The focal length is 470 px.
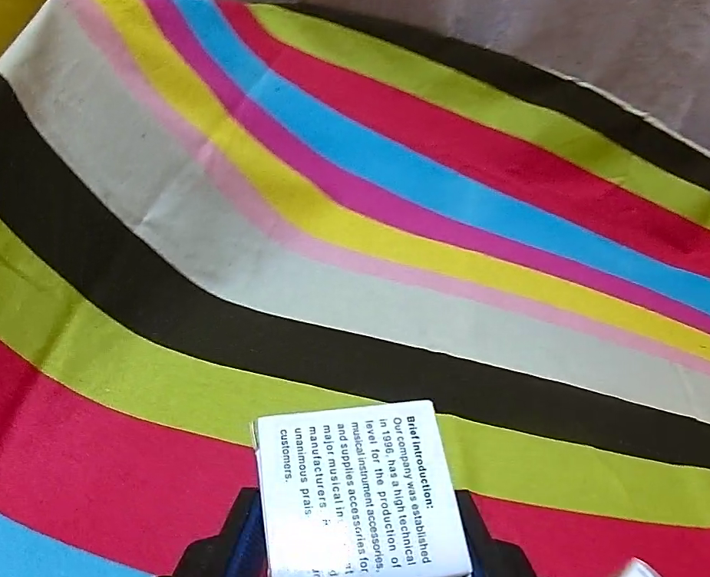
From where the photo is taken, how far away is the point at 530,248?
15.03 inches

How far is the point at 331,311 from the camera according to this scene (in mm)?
263

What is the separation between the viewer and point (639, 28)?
1.219ft

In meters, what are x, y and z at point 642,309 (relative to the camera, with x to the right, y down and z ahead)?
(0.243, 0.009, 0.349)

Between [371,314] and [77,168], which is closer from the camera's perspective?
[77,168]

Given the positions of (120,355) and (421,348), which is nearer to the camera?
(120,355)

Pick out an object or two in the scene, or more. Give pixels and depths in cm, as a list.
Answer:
- white printed box (361, 498): 8.0 cm

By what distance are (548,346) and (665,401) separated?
0.09m

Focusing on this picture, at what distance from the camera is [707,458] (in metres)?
0.22

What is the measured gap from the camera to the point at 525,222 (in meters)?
0.41

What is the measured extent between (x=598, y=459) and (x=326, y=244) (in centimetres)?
21.2

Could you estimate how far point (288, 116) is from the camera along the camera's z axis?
0.37m

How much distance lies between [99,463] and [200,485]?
0.145 ft

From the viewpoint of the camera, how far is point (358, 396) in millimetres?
218

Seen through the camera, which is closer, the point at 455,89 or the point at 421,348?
the point at 421,348

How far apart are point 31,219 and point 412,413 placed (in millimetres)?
198

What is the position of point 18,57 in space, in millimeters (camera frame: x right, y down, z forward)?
(-162, -124, 169)

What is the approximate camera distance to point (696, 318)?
368mm
